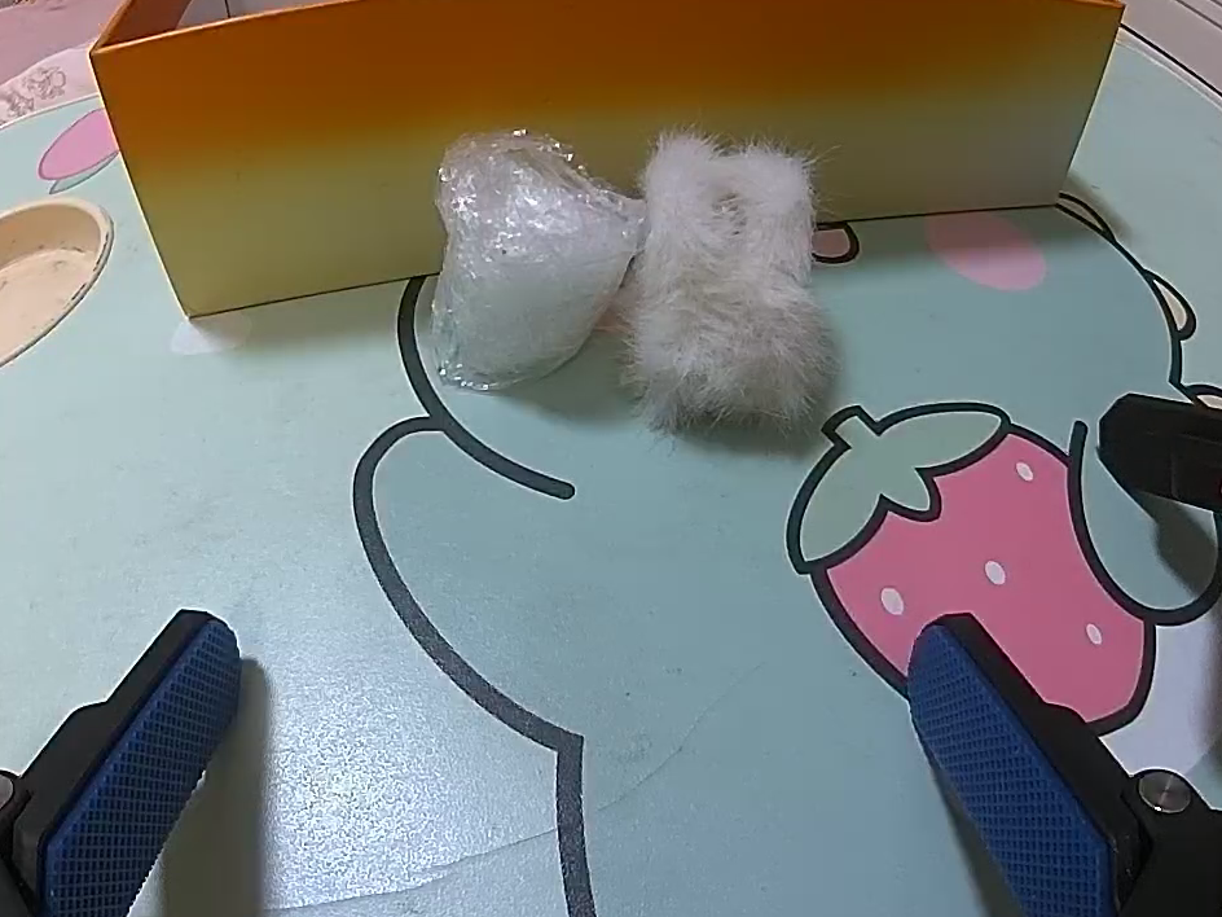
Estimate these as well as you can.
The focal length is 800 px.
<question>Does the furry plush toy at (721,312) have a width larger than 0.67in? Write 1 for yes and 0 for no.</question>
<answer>1</answer>
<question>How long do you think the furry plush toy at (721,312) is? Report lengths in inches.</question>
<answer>about 1.9in</answer>
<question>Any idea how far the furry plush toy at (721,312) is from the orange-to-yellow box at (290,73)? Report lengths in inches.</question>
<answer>about 3.4in</answer>
